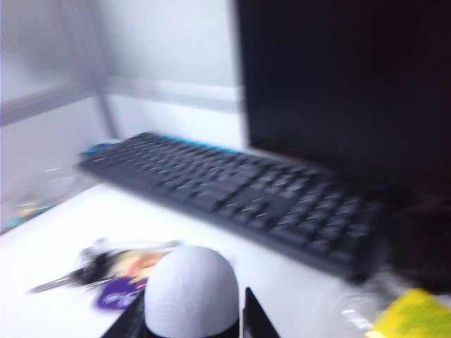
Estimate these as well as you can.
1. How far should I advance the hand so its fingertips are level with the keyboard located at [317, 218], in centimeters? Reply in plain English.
Depth-wise, along the approach, the keyboard located at [317, 218] lies in front of the fingers by 17.9cm.
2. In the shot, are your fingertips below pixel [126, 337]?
No.
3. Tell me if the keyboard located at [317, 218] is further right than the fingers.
Yes.
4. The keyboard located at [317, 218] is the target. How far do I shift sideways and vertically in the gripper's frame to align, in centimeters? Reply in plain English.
Aligning the claw with the keyboard located at [317, 218] in the tool frame takes 9.0cm to the right and 12.2cm down.
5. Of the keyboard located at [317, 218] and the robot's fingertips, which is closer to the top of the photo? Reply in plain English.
The keyboard located at [317, 218] is nearer the top of the photo than the robot's fingertips.
